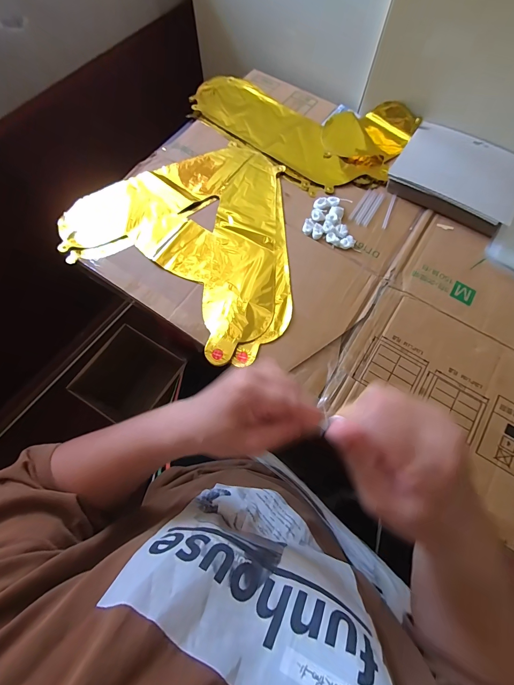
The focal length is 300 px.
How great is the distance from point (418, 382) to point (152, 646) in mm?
402

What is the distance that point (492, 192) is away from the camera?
52.1 centimetres

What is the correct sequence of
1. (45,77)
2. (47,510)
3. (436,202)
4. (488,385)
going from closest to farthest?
(47,510), (488,385), (436,202), (45,77)

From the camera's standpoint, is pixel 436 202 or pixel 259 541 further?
pixel 436 202

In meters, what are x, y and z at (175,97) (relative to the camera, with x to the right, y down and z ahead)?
(-0.265, -0.799, 0.988)

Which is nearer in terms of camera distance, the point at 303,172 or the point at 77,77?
the point at 303,172

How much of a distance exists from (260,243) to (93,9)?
2.508 feet

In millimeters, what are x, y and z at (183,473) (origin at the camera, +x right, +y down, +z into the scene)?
(-122, 218, 506)

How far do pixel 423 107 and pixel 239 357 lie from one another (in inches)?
24.17

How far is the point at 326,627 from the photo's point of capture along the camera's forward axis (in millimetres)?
224

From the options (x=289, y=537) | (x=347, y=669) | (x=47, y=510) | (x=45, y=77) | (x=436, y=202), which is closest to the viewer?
(x=347, y=669)

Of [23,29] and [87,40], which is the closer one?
[23,29]

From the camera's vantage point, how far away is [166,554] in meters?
0.232

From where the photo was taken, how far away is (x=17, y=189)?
80.5cm

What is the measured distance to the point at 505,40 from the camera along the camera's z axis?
490mm

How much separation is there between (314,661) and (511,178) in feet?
2.355

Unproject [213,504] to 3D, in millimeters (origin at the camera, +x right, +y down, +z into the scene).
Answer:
(-46, 173, 323)

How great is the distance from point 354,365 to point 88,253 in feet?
1.528

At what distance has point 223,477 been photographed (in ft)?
1.503

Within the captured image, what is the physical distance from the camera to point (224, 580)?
0.231 m

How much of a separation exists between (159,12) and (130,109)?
24.4 cm

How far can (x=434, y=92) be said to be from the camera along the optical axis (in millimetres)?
570

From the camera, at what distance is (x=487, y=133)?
587 millimetres
